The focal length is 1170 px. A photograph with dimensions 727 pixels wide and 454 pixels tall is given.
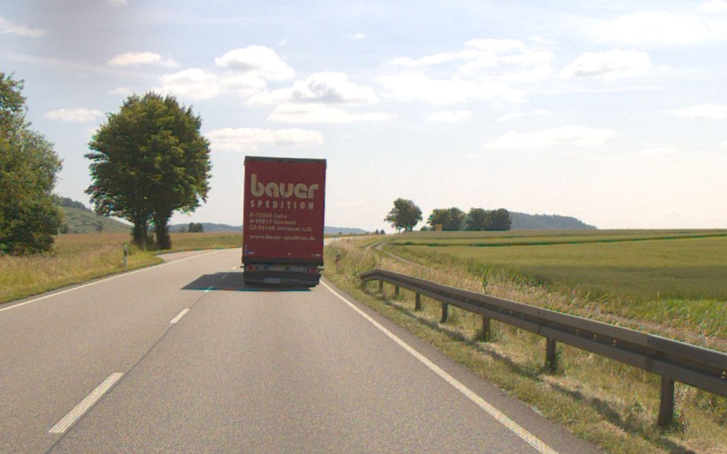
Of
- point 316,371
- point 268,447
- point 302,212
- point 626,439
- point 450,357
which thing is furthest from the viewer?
point 302,212

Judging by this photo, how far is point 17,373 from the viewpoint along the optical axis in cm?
1299

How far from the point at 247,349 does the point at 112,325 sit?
14.8 feet

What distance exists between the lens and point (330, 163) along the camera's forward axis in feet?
118

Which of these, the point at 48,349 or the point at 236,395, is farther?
the point at 48,349

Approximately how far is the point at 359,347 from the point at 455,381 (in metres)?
4.29

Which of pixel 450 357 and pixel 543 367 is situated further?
pixel 450 357

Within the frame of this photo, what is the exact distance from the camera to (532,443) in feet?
29.5

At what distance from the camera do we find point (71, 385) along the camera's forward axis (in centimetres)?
1198

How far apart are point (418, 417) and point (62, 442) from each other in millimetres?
3240

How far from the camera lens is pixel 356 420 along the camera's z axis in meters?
10.1

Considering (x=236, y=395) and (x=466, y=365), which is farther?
(x=466, y=365)

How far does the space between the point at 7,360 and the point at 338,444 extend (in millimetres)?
6915

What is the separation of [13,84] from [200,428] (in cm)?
3958

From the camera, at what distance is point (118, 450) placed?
8392mm

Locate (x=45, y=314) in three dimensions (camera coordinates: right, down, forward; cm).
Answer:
(-631, 165, 2290)

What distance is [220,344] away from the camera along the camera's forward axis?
16861mm

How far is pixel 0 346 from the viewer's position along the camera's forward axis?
16.2m

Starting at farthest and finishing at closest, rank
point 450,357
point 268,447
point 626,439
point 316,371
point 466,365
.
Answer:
point 450,357 > point 466,365 > point 316,371 > point 626,439 > point 268,447

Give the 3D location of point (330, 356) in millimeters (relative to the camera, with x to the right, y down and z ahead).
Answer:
(-444, 1642, 15540)

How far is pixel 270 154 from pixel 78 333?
58.1 feet

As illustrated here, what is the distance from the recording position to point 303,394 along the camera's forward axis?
1159cm

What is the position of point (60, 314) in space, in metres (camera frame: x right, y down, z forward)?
(-5.95, 1.64, 22.69)
